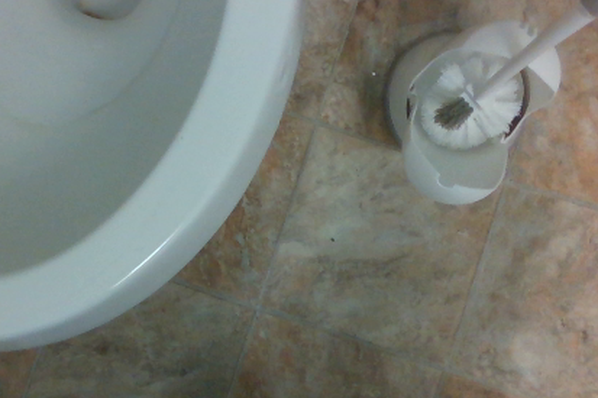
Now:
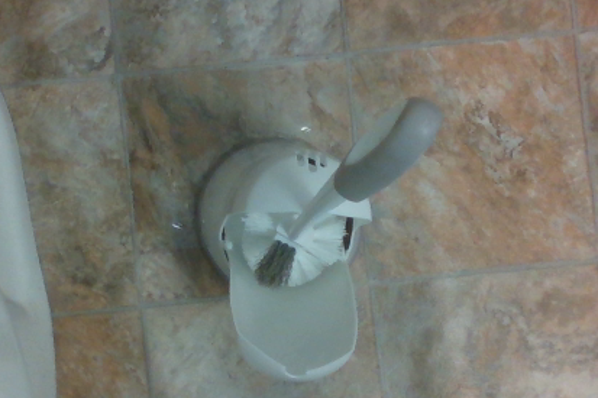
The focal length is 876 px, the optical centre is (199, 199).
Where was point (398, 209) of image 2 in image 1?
[556, 133]
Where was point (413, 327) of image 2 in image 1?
[524, 230]
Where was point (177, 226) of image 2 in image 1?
[371, 73]
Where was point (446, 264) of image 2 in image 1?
[574, 192]
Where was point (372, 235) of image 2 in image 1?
[525, 145]
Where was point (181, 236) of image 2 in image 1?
[371, 83]
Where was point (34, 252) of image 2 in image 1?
hidden
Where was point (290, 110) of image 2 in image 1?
[501, 19]
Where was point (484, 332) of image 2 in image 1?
[580, 258]
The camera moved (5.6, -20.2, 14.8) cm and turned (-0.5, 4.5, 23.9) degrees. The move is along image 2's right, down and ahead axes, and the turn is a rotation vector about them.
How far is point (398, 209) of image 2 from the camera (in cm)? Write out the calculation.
Match in image 1: (556, 133)
Lens distortion: small
Without the rotation = (556, 133) rotated by (0.5, -4.5, -23.9) degrees = (424, 6)
Shift in y = 6 − 209 = -203 px
Pixels from centre = 6 − 199 = -193 px
Depth = (focal length × move down − pixels from centre × move ahead) ÷ shift = (876 × (-20.2) − (-193) × 14.8) ÷ (-203) = (-17695.2 − (-2856.4)) ÷ (-203) = -14838.8 ÷ (-203) = 73.1 cm
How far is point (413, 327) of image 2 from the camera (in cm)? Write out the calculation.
Match in image 1: (524, 230)
Lens distortion: small
Without the rotation = (524, 230) rotated by (0.5, -4.5, -23.9) degrees = (433, 105)
Shift in y = 105 − 327 = -222 px
Pixels from centre = 105 − 199 = -94 px
Depth = (focal length × move down − pixels from centre × move ahead) ÷ shift = (876 × (-20.2) − (-94) × 14.8) ÷ (-222) = (-17695.2 − (-1391.2)) ÷ (-222) = -16304 ÷ (-222) = 73.4 cm
